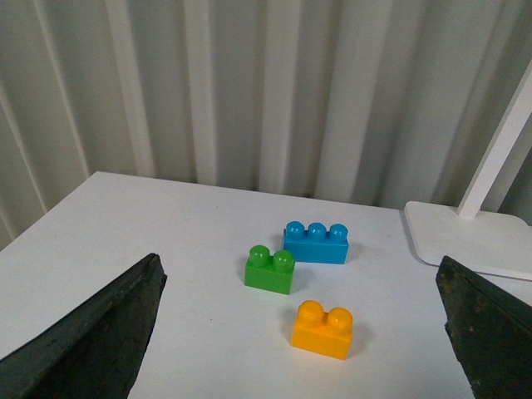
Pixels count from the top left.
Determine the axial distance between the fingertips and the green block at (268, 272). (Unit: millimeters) 253
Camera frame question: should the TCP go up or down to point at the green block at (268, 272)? down
